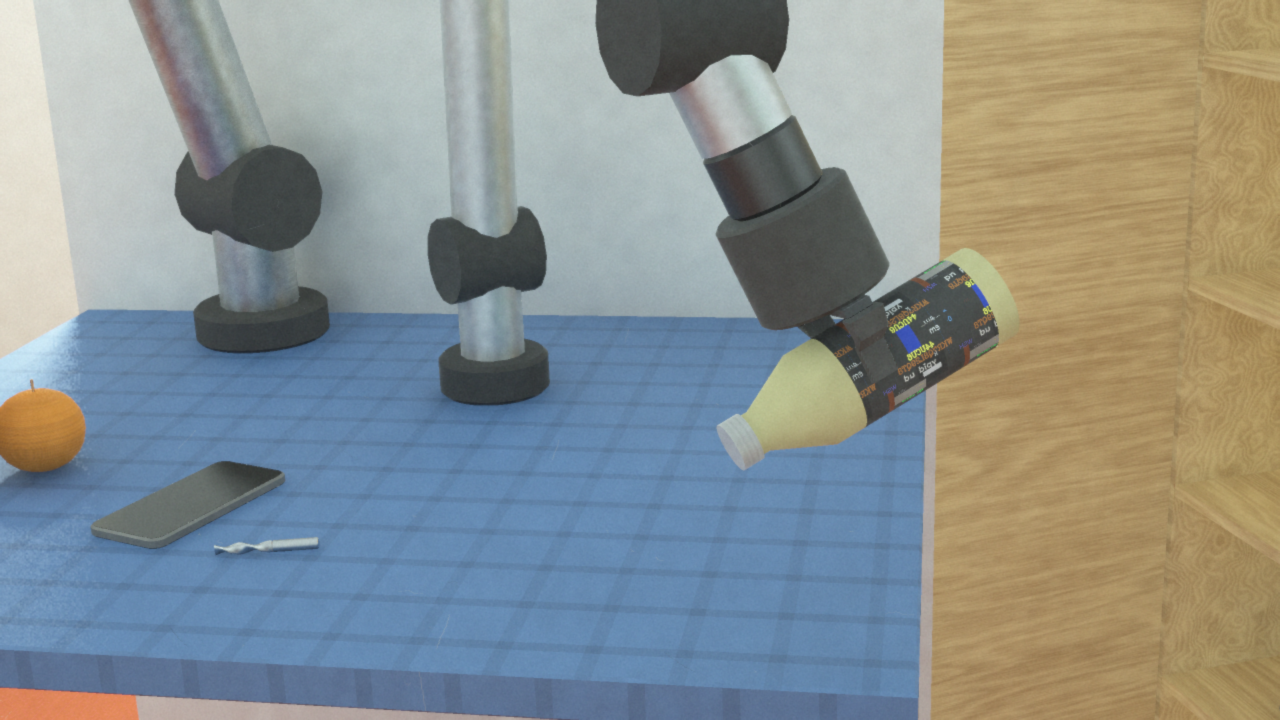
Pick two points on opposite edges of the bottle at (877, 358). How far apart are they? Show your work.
True span: about 18.7 cm
Endpoints: (726, 450), (1004, 282)
Span in the image = sqrt((1004 - 726)^2 + (450 - 282)^2) = 325 px
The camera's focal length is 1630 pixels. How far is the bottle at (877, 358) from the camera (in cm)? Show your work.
Depth = focal length * true span / span in the image = 1630 * 18.7 / 325 = 93.8 cm
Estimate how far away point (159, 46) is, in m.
1.491
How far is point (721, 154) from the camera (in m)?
0.896
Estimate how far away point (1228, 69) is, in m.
1.670
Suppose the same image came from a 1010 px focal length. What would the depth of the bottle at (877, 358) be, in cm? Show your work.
Depth = focal length * true span / span in the image = 1010 * 18.7 / 325 = 58.1 cm
